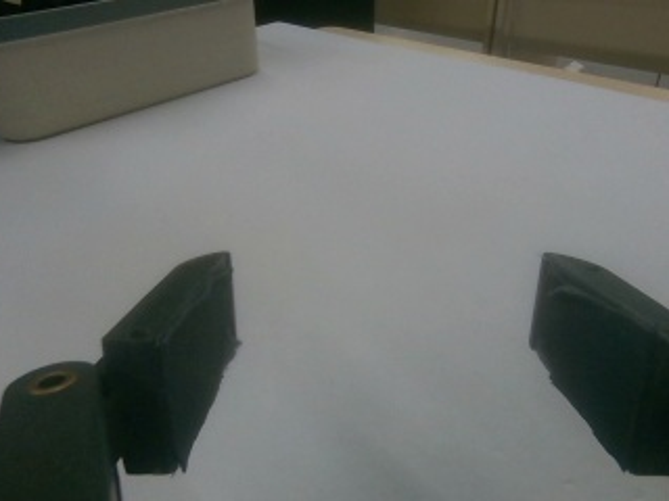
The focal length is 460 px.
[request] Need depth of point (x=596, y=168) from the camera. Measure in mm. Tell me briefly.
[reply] Point (x=596, y=168) sits about 285 mm away.
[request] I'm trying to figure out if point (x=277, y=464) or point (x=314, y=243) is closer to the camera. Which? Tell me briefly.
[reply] Point (x=277, y=464) sits closer.
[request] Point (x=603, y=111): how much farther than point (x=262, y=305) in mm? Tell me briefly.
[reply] Depth difference is 146 mm.
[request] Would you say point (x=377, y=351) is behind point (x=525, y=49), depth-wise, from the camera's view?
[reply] no
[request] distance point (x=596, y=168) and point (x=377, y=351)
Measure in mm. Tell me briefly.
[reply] My estimate is 205 mm.
